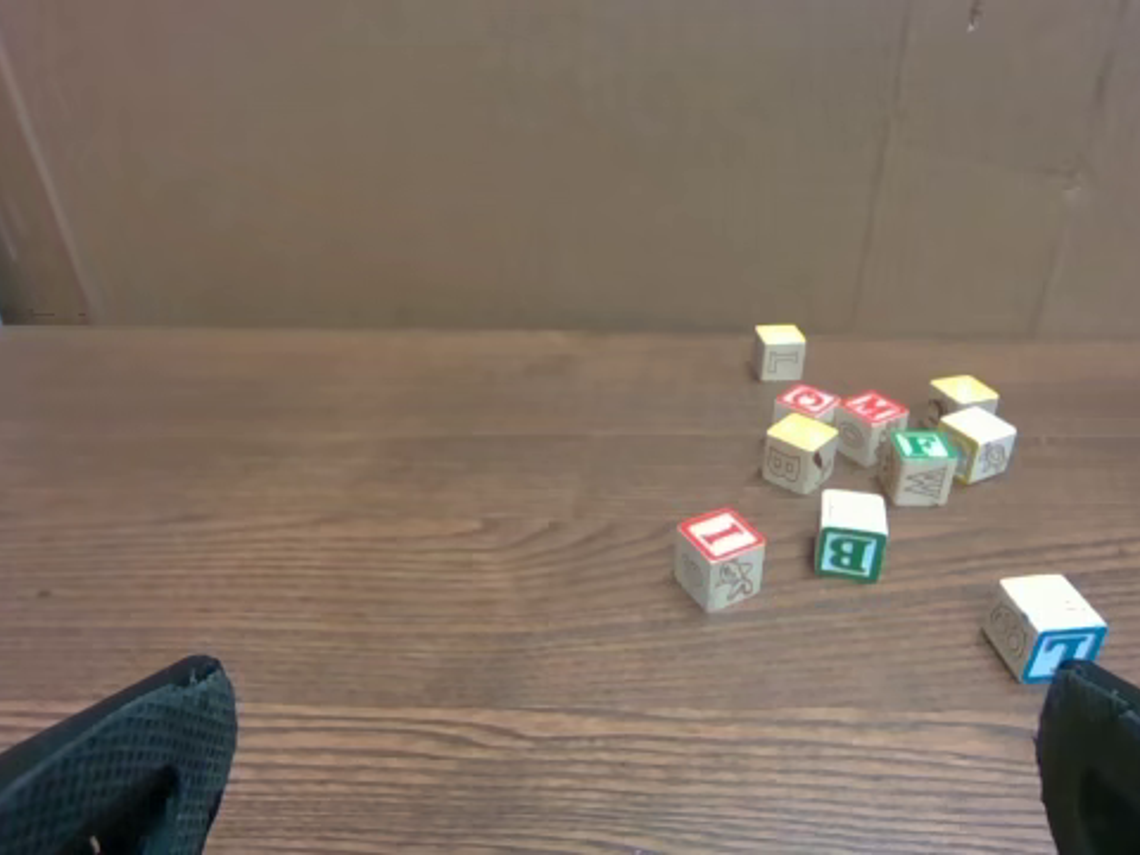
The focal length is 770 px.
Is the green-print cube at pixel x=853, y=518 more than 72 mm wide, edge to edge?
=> No.
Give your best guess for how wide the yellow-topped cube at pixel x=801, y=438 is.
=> 37 mm.
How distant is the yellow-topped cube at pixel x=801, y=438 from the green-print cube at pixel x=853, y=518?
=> 71 mm.
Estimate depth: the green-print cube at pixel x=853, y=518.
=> 357 mm.
